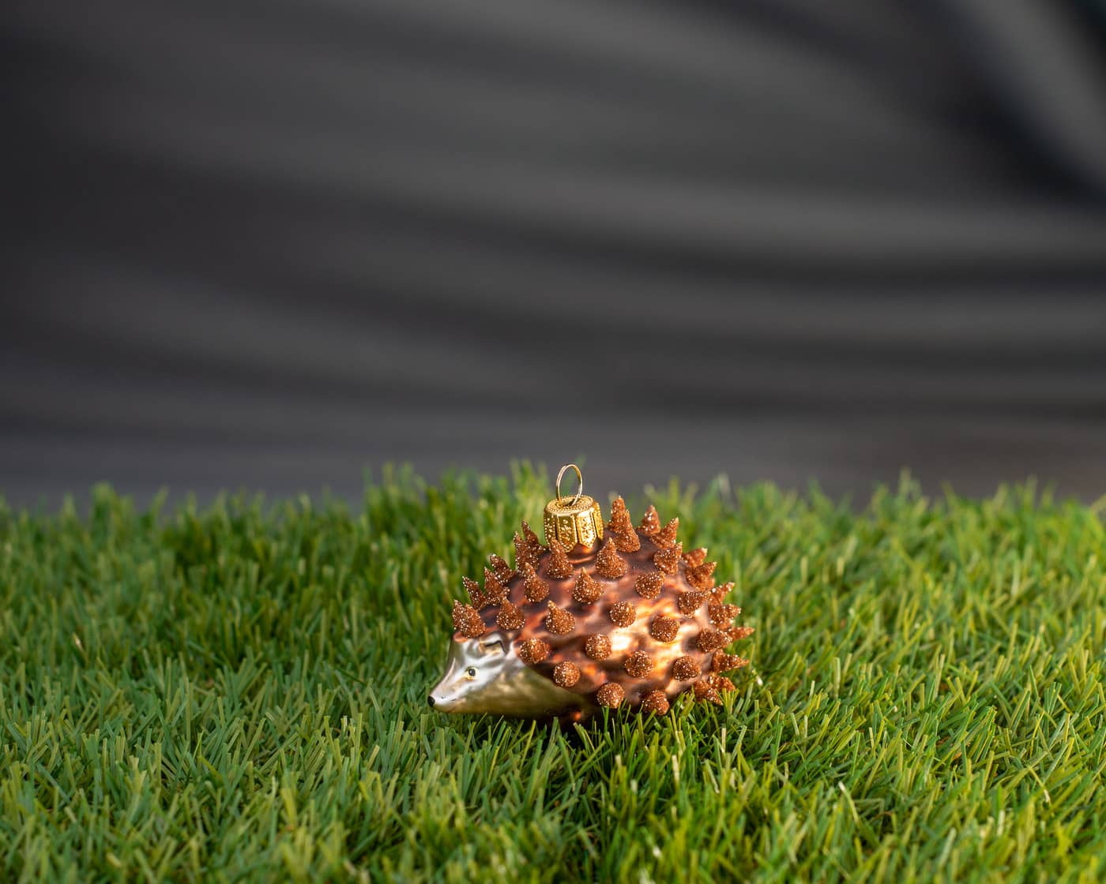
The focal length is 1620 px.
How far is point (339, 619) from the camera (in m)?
0.52
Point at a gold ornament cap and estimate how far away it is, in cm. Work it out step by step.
Location: (573, 516)
Endpoints: (566, 464), (575, 545)
Size in the image = sqrt((575 - 566)**2 + (545 - 464)**2) = 81 px
True size ~ 2.2 cm
Distance = focal length * true size / size in the image = 1620 * 2.2 / 81 = 44.0 cm
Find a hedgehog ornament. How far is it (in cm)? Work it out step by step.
Location: (591, 621)
Endpoints: (451, 648), (727, 593)
Size in the image = sqrt((727 - 451)**2 + (648 - 593)**2) = 281 px
True size ~ 7.4 cm
Distance = focal length * true size / size in the image = 1620 * 7.4 / 281 = 42.7 cm
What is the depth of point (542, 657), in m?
0.42
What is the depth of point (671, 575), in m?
0.43
